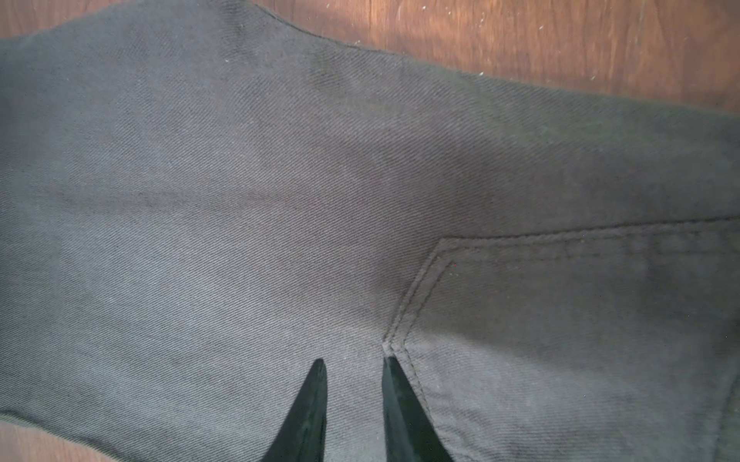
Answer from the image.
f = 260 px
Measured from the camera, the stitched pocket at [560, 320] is 12 centimeters away.
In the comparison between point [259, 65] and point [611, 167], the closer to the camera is point [611, 167].
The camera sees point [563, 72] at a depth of 12 centimeters.
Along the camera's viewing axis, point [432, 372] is 13 centimeters out.
